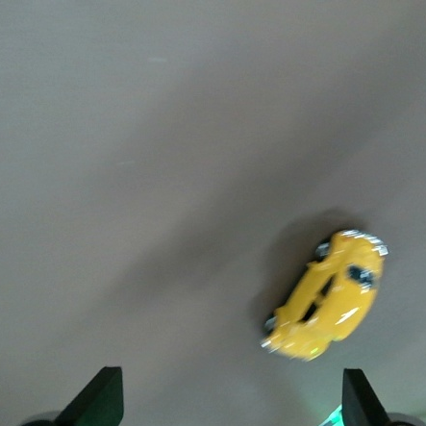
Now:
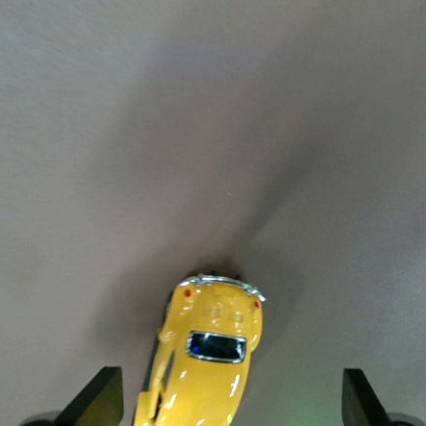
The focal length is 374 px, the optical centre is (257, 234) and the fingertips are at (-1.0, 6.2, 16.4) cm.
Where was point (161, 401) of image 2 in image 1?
[316, 307]
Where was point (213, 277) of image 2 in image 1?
[357, 233]
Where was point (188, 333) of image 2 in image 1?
[345, 265]
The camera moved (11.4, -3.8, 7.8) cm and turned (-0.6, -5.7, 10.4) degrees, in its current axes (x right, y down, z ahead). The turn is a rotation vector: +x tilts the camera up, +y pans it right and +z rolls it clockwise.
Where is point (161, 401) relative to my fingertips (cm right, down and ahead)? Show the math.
Match in image 1: (316, 307)
Lens distortion: small
Without the rotation = (316, 307) rotated by (0.6, 5.7, -10.4) degrees = (367, 289)
Disparity in x = 367 − 161 = 206 px
Pixels from centre = 367 − 257 = 110 px
Depth = (focal length × move right − pixels from centre × move ahead) / disparity = (374 × 11.4 − 110 × 7.8) / 206 = (4263.6 − 858) / 206 = 3405.6 / 206 = 16.5 cm
Right of the camera = (x − centre x) × depth / focal length = (161 − 257) × 16.5 / 374 = -4.2 cm
Down from the camera = (y − centre y) × depth / focal length = (401 − 234) × 16.5 / 374 = 7.4 cm
From the fingertips = (right, down, depth) − fingertips = (-4.2, 7.4, 16.5) − (-1.0, 6.2, 16.4) = (-3.2, 1.2, 0.1) cm
Between the fingers? maybe
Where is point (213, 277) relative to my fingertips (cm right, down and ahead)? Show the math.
Match in image 1: (357, 233)
Lens distortion: small
Without the rotation = (357, 233) rotated by (0.6, 5.7, -10.4) degrees = (396, 207)
Disparity in x = 396 − 213 = 183 px
Pixels from centre = 396 − 257 = 139 px
Depth = (focal length × move right − pixels from centre × move ahead) / disparity = (374 × 11.4 − 139 × 7.8) / 183 = (4263.6 − 1084.2) / 183 = 3179.4 / 183 = 17.4 cm
Right of the camera = (x − centre x) × depth / focal length = (213 − 257) × 17.4 / 374 = -2.0 cm
Down from the camera = (y − centre y) × depth / focal length = (277 − 234) × 17.4 / 374 = 2.0 cm
From the fingertips = (right, down, depth) − fingertips = (-2.0, 2.0, 17.4) − (-1.0, 6.2, 16.4) = (-1.0, -4.2, 1.0) cm
Between the fingers? no
